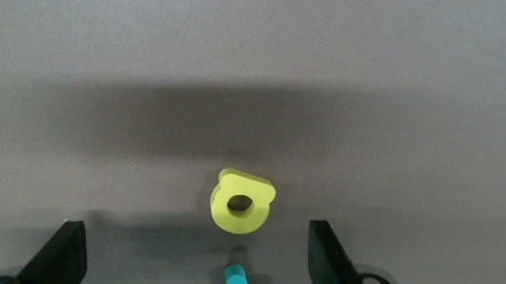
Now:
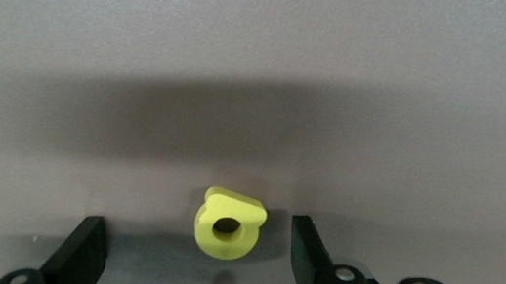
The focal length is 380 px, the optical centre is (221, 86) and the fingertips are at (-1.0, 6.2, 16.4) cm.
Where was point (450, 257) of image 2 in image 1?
[462, 240]
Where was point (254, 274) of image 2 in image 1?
[266, 247]
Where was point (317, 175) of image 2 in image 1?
[326, 166]
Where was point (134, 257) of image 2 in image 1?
[148, 237]
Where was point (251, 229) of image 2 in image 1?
[262, 205]
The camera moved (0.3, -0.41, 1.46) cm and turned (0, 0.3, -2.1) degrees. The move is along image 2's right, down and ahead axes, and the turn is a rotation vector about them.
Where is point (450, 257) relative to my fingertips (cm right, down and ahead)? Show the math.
Match in image 1: (462, 240)
Lens distortion: small
Corrected for the turn = (462, 240) rotated by (0, -0.3, 2.1) degrees = (453, 248)
Shift in y = 248 - 257 = -9 px, too small to triangulate
Estimated depth ≈ 16.4 cm
Right of the camera ≈ 10.0 cm
Down from the camera ≈ 7.5 cm
From the fingertips = (right, down, depth) - fingertips = (10.0, 7.5, 16.4) - (-1.0, 6.2, 16.4) = (11.0, 1.3, 0.0) cm
Is that point where the fingertips would close? no
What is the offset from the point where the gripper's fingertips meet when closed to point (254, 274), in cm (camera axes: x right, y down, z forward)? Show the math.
Match in image 1: (266, 247)
Lens distortion: small
Corrected for the turn = (266, 247) rotated by (0, -0.3, 2.1) degrees = (258, 248)
Shift in y = 248 - 274 = -26 px
Pixels from centre = 248 - 86 = 162 px
Depth = (focal length × move down - pixels from centre × move ahead) / shift = (380 × (-0.41) - 162 × 1.46) / (-26) = (-155.8 - 236.52) / (-26) = -392.32 / (-26) = 15.1 cm
Right of the camera = (x - centre x) × depth / focal length = (254 - 221) × 15.1 / 380 = 1.3 cm
Down from the camera = (y - centre y) × depth / focal length = (274 - 86) × 15.1 / 380 = 7.5 cm
From the fingertips = (right, down, depth) - fingertips = (1.3, 7.5, 15.1) - (-1.0, 6.2, 16.4) = (2.3, 1.3, -1.3) cm
Is that point where the fingertips would close? maybe
